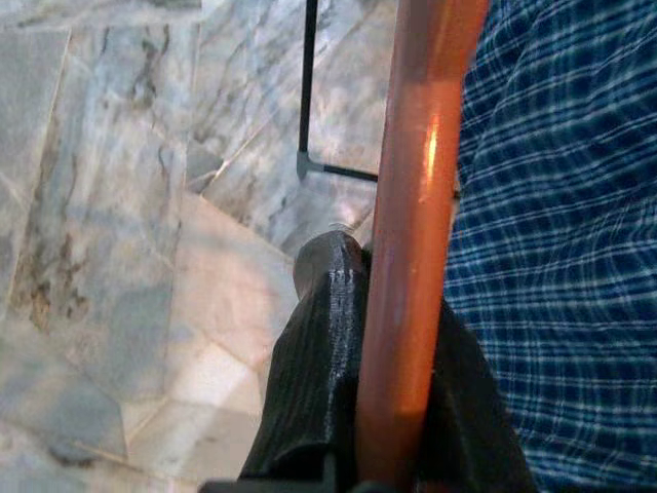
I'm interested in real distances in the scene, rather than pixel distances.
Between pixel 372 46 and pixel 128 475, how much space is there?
38.35 inches

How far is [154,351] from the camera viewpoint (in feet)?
2.426

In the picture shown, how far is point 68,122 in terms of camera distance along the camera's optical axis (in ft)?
2.866

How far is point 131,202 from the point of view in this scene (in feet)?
2.693

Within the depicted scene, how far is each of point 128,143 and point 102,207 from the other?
14.8 cm

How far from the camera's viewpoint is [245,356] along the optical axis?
2.427 feet

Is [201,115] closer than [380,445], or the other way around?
[380,445]

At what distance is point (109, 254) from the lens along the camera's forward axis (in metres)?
0.789

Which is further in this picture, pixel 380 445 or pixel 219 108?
pixel 219 108

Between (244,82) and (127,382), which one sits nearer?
(127,382)

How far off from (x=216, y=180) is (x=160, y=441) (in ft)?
1.590

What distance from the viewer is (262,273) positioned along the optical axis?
2.567ft

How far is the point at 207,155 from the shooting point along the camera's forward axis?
0.854 m

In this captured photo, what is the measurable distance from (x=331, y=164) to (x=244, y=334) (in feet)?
1.225

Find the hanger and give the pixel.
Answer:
(416, 226)

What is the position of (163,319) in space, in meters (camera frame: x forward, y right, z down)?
(0.755, -0.302, 0.140)

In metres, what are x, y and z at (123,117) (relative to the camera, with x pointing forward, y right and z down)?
(0.879, -0.438, -0.267)

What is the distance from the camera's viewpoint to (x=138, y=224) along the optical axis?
2.648ft
